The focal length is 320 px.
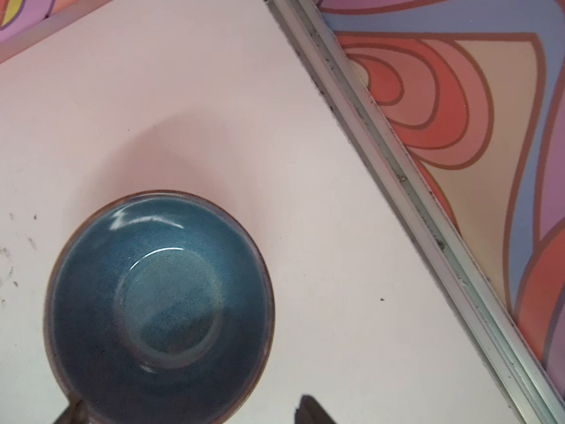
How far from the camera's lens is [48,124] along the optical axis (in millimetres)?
248

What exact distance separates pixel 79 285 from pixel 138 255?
0.05 metres

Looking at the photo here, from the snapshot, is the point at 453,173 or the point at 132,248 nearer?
the point at 132,248

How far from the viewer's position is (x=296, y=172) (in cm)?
28.4

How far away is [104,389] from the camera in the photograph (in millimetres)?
180

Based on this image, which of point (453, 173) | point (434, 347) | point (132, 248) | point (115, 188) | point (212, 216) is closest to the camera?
point (212, 216)

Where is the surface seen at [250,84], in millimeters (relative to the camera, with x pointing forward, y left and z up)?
(291, 31, 104)

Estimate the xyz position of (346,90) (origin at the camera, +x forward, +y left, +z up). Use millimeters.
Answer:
(366, -58, 115)

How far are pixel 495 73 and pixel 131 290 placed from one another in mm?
284

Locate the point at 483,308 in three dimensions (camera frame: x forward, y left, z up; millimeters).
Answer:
(345, -171, -83)

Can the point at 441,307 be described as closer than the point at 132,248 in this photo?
No

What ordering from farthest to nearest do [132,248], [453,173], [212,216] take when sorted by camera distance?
1. [453,173]
2. [132,248]
3. [212,216]

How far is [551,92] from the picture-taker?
0.23 metres

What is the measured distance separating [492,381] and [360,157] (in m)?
0.18

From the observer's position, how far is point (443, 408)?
0.27m

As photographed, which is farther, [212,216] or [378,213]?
[378,213]

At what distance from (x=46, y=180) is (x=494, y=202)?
0.36 meters

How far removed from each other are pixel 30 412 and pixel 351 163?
0.32 m

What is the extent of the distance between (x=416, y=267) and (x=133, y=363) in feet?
0.75

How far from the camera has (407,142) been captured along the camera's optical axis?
355 millimetres

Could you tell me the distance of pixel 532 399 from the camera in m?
0.34

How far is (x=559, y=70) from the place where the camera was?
22.6 centimetres

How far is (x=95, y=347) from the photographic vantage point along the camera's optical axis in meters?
0.20
